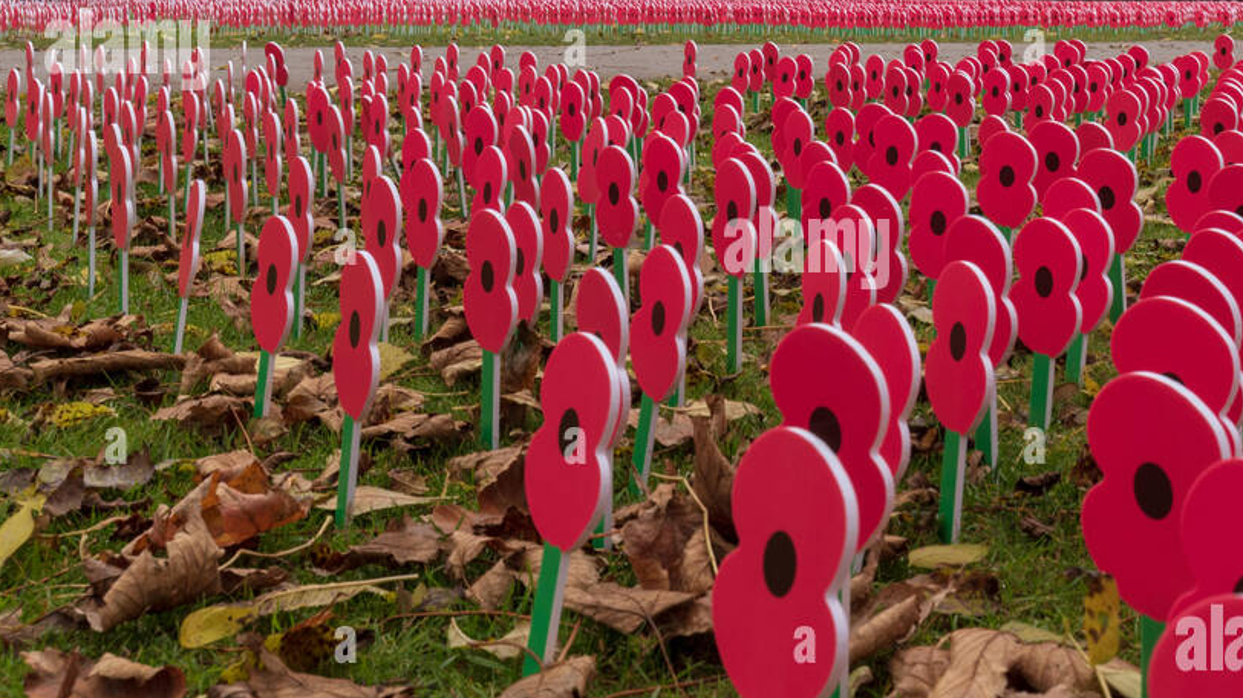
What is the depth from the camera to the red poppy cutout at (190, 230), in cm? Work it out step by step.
Edges: (198, 178), (186, 298)
Physical size across the line of sight ≈ 30.8 cm
Size in the image = √((198 - 186)² + (298 - 178)²) = 121 px
Focal length ≈ 1580 px
Depth = focal length · physical size / size in the image = 1580 · 30.8 / 121 = 402.2 cm
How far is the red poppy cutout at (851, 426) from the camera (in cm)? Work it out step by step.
Edges: (781, 341), (885, 523)
Physical size across the line of sight ≈ 26.9 cm
Size in the image = √((885 - 781)² + (523 - 341)²) = 210 px
Depth = focal length · physical size / size in the image = 1580 · 26.9 / 210 = 202.4 cm
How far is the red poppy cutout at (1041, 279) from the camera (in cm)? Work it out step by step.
Edges: (1049, 218), (1047, 358)
Physical size across the line of sight ≈ 27.7 cm
Size in the image = √((1049 - 1047)² + (358 - 218)²) = 140 px
Depth = focal length · physical size / size in the image = 1580 · 27.7 / 140 = 312.6 cm
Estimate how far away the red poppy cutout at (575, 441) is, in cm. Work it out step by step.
Edges: (592, 334), (557, 549)
Physical size across the line of sight ≈ 29.3 cm
Size in the image = √((592 - 557)² + (549 - 334)²) = 218 px
Depth = focal length · physical size / size in the image = 1580 · 29.3 / 218 = 212.4 cm
